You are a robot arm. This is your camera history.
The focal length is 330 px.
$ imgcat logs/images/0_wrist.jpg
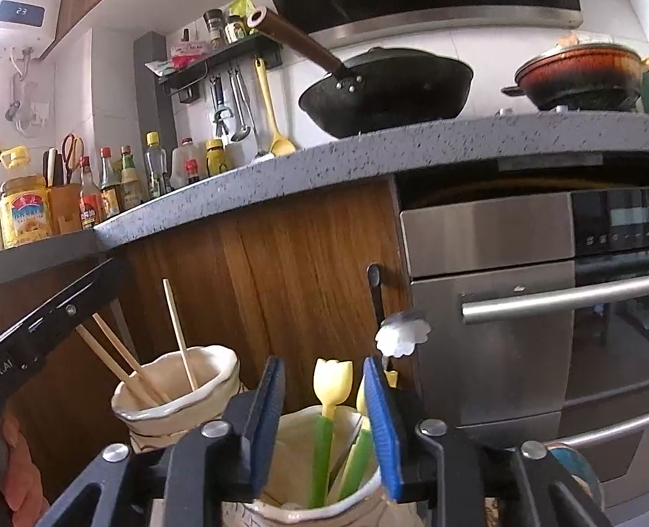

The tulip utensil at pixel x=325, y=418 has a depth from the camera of 16.7 centimetres.
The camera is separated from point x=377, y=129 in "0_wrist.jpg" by 57.3 centimetres.
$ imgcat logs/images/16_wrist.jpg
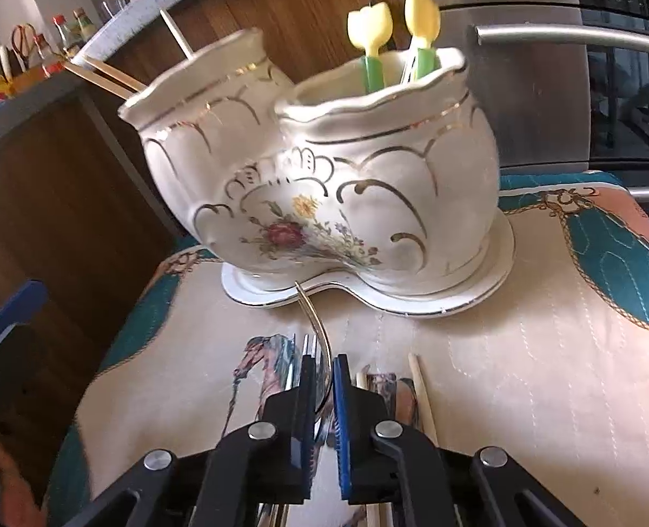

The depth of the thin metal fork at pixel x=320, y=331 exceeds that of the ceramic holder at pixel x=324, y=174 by 6.6 centimetres.
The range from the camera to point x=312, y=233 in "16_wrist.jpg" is 14.8 centimetres.
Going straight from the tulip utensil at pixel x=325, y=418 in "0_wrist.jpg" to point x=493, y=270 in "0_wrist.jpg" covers 26.3 centimetres.
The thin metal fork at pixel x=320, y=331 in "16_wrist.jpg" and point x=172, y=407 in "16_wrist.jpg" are 11.0 centimetres apart.
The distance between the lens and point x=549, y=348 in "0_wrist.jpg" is 33.0 centimetres.
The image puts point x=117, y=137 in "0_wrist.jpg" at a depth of 86.3 centimetres.
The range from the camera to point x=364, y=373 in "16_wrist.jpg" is 15.9 centimetres.
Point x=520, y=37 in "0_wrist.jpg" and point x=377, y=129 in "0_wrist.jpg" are 65.4 centimetres apart.
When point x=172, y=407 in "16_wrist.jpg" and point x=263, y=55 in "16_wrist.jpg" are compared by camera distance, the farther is point x=172, y=407 in "16_wrist.jpg".
